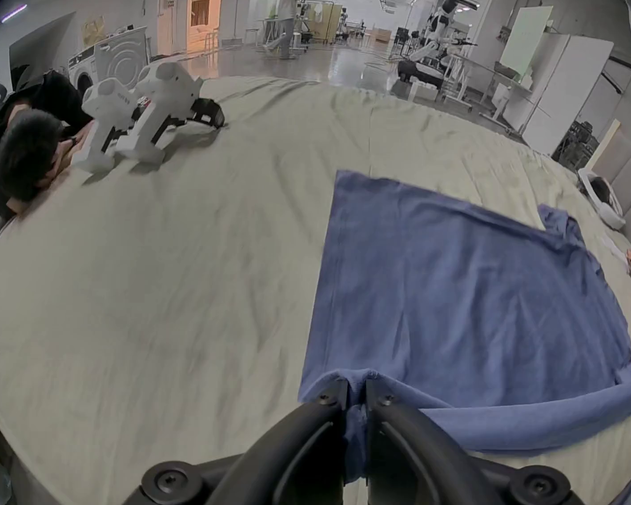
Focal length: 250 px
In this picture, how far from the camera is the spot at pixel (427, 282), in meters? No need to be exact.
Roughly 0.26 meters.

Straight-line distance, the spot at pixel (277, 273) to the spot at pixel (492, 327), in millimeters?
It's about 249 millimeters.

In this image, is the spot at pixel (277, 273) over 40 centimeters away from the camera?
No.

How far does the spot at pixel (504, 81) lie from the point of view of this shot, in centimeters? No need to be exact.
Close to 253 centimeters.

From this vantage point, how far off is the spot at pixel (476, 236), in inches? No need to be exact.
Looks like 13 inches.

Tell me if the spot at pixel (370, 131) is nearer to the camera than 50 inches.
Yes.

